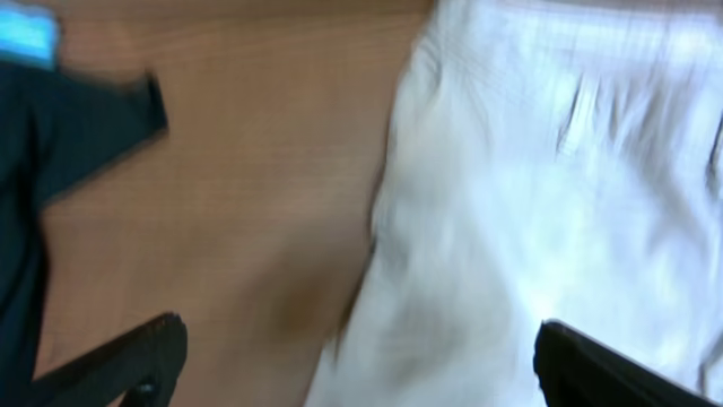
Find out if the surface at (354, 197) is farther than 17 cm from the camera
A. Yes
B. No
A.

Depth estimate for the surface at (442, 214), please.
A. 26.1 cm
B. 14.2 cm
A.

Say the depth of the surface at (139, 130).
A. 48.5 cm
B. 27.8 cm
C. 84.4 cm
B.

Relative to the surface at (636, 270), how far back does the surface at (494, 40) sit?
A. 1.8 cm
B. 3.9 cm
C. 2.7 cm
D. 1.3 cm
B.

